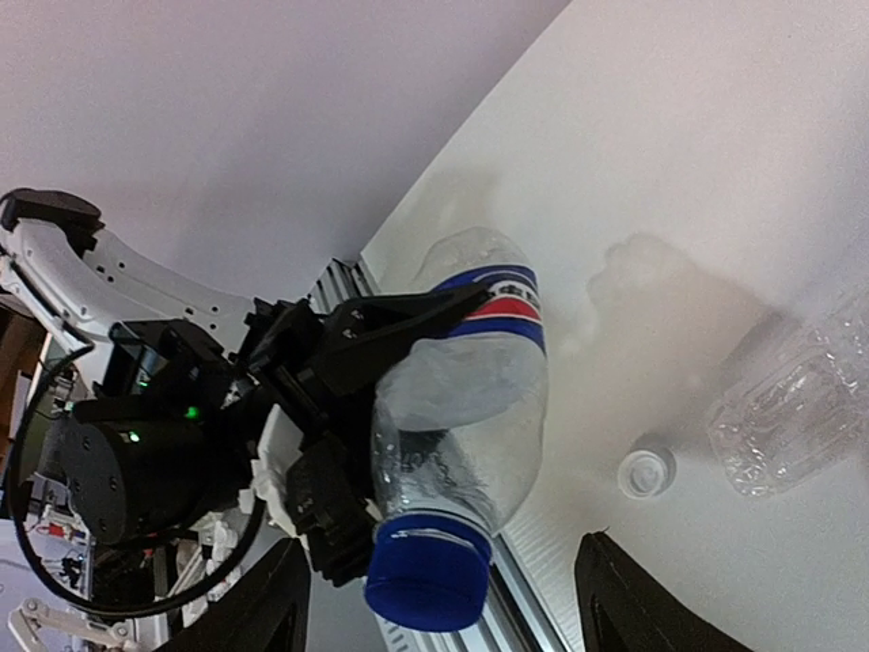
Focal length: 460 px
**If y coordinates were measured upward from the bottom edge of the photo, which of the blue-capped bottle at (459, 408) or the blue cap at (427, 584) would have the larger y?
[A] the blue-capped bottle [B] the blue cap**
[A]

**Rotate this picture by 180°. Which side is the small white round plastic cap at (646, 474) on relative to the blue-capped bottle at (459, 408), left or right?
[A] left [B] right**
[A]

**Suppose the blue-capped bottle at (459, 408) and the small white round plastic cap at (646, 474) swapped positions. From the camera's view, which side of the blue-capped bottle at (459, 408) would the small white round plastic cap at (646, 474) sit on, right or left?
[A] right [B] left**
[B]

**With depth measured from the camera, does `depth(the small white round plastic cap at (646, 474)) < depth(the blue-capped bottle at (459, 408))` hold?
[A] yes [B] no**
[B]

